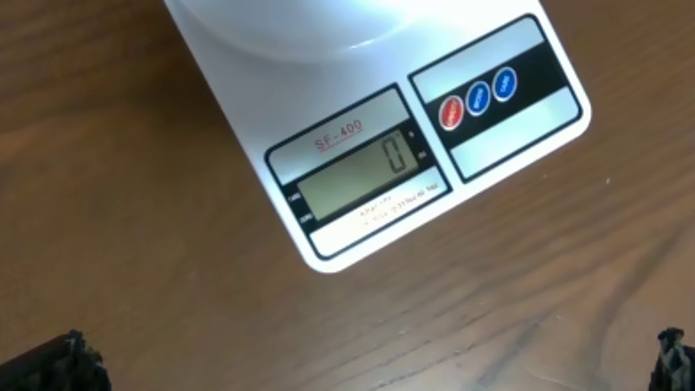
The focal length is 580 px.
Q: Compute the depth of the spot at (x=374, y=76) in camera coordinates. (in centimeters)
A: 26 cm
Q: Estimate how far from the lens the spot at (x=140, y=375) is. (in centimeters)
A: 26 cm
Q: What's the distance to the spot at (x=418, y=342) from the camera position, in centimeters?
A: 27 cm
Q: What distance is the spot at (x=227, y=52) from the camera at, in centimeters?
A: 25 cm
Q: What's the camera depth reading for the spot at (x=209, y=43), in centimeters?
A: 25 cm
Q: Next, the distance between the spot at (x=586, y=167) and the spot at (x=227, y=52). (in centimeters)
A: 18 cm
